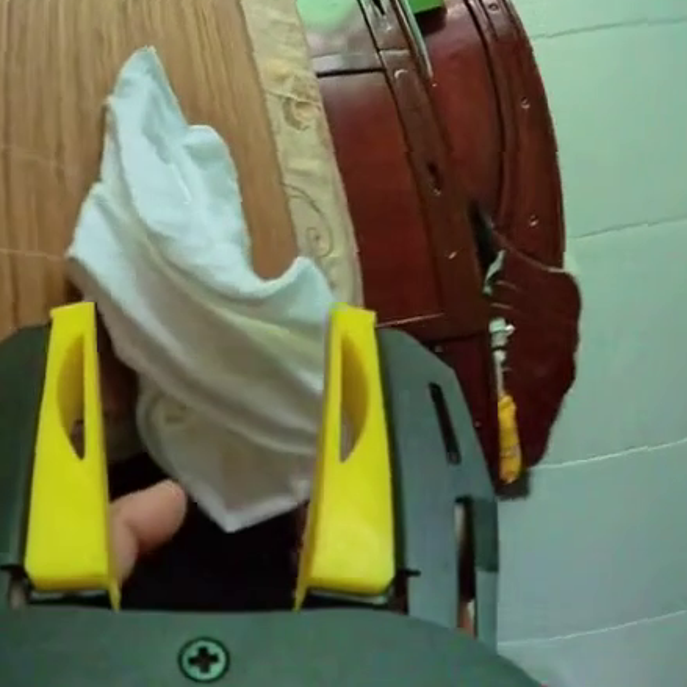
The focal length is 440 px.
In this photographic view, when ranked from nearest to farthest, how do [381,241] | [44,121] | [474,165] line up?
[44,121]
[381,241]
[474,165]

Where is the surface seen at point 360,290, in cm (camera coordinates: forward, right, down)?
(103.5, 4.2, -12.3)

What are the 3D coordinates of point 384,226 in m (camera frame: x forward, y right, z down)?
(1.071, 0.107, -0.282)

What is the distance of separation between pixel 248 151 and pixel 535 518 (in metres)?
1.379

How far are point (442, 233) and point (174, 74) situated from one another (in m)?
0.770

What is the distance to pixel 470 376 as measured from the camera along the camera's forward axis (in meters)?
1.112

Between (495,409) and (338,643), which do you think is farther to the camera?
(495,409)

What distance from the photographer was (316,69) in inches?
40.97

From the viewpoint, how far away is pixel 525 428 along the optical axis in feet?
4.120

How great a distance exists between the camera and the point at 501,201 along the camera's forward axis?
49.29 inches

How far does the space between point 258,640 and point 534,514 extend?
5.108ft

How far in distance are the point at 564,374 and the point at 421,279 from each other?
0.552m

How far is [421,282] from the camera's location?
108.4 cm

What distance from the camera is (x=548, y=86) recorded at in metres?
1.221

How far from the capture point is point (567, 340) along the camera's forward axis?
49.01 inches

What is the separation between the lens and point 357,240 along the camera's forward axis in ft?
3.481

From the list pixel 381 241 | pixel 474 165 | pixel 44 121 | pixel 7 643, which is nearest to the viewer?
pixel 7 643

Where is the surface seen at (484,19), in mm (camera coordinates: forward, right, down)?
(1194, 532, -1004)

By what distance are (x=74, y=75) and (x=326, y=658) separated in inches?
17.47

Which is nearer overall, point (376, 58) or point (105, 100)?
point (105, 100)

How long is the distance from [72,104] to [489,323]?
1.020 metres

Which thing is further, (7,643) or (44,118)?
(44,118)

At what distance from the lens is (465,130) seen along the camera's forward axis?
4.088ft
